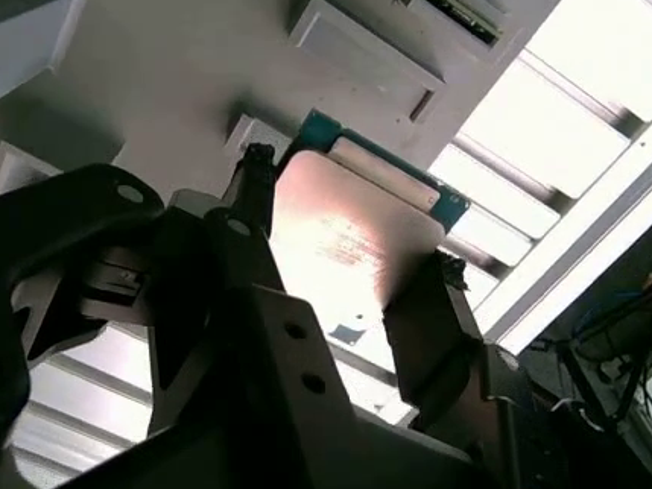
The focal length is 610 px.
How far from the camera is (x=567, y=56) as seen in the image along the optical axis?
0.233 metres

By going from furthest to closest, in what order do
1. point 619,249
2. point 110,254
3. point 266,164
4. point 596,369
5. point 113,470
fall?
point 596,369, point 619,249, point 266,164, point 110,254, point 113,470

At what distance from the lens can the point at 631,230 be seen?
27.0 centimetres

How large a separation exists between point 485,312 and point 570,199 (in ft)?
0.213

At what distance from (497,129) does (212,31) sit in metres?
0.117

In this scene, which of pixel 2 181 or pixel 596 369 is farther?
pixel 596 369

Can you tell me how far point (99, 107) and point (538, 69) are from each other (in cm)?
16.8

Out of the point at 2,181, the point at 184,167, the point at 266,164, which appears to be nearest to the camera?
the point at 266,164

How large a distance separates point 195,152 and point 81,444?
7.70 inches

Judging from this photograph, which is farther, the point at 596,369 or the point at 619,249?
the point at 596,369

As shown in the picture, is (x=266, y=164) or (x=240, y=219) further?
(x=266, y=164)

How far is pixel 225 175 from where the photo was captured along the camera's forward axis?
0.807 ft

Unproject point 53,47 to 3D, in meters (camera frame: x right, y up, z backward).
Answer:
(-0.097, 0.070, -0.214)

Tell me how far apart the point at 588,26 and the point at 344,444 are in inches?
8.26

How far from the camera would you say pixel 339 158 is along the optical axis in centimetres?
13.6

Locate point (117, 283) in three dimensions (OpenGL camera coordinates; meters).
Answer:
(-0.035, -0.007, -0.101)

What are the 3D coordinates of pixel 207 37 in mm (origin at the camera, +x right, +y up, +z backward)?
(-43, 75, -219)

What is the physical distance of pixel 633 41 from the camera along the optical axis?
0.759 ft

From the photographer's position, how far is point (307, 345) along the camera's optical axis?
3.32 inches

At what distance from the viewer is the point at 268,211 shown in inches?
4.83

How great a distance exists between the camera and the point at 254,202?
12.4 cm

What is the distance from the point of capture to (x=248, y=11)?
21.5cm

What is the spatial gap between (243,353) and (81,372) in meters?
0.260
